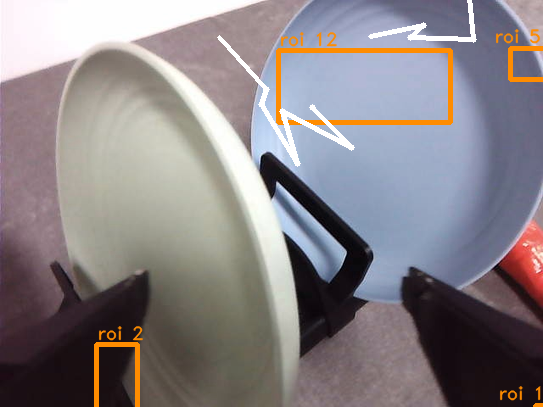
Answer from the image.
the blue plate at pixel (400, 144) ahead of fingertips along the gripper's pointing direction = 5 in.
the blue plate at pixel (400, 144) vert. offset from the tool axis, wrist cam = 1 in up.
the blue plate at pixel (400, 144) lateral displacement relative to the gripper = 3 in to the right.
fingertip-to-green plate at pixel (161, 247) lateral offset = 2 in to the left.
